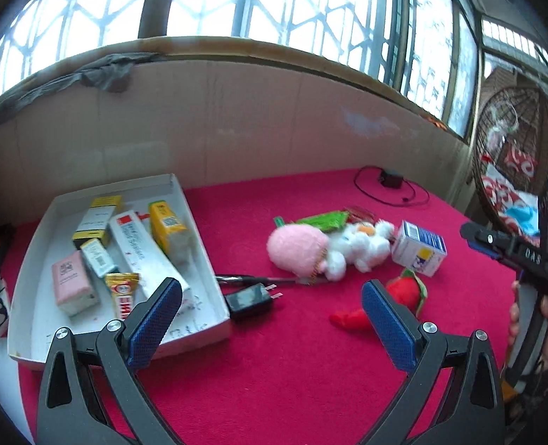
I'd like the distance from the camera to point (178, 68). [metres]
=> 0.268 m
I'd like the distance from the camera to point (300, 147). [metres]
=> 0.492 m
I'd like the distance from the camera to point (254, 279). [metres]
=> 0.240 m
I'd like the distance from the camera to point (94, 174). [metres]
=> 0.282 m
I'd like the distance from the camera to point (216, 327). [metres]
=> 0.157 m
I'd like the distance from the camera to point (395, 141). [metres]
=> 0.683 m
